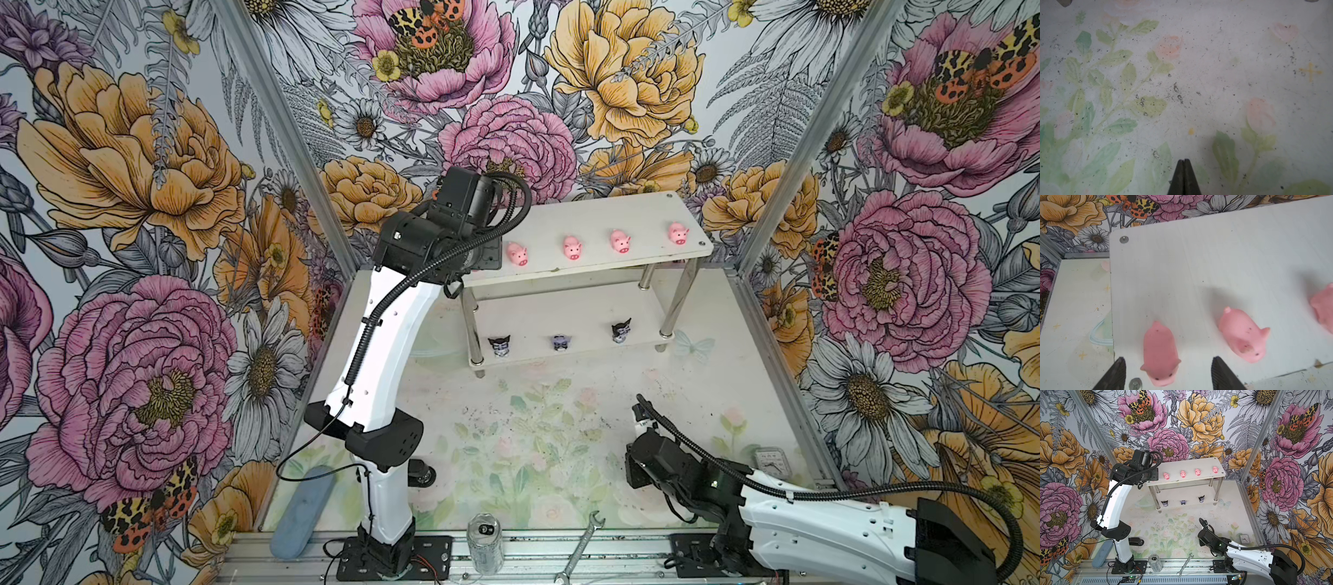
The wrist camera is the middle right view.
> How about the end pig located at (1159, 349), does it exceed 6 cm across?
No.
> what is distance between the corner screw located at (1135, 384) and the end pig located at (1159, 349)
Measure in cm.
4.4 cm.
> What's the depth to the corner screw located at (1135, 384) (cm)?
13.3 cm.
